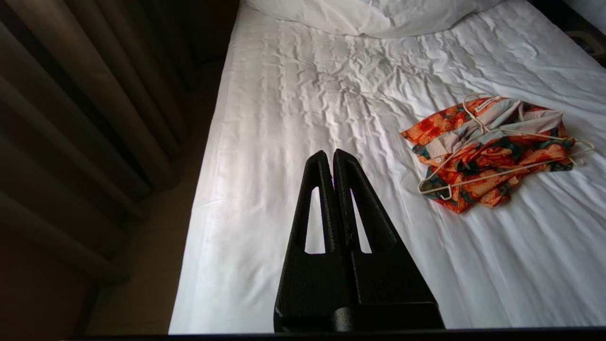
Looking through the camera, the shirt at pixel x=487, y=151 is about 26 inches away.
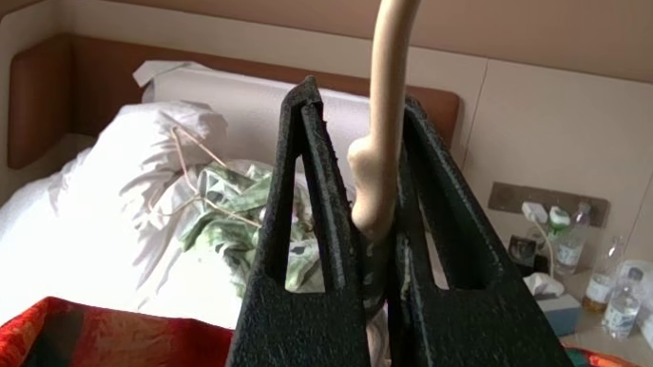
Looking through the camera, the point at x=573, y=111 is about 68 inches away.
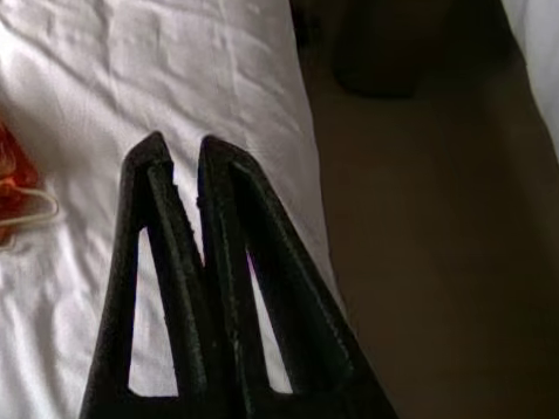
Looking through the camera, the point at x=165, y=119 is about 31 inches away.
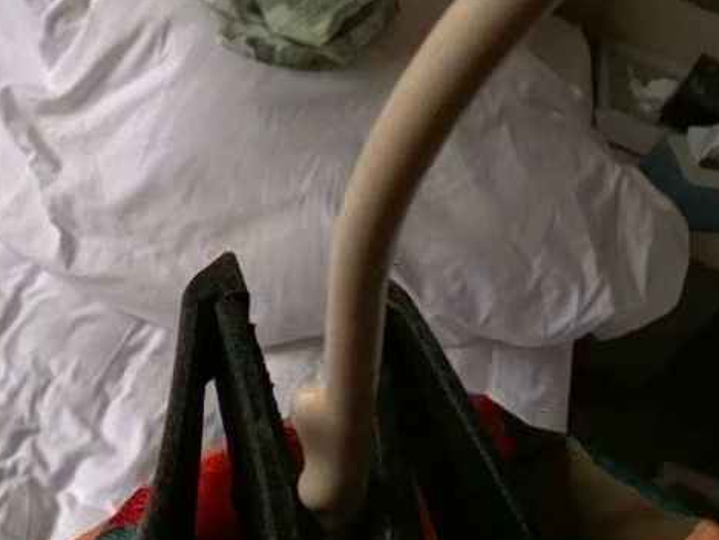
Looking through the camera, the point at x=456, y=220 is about 41 inches away.
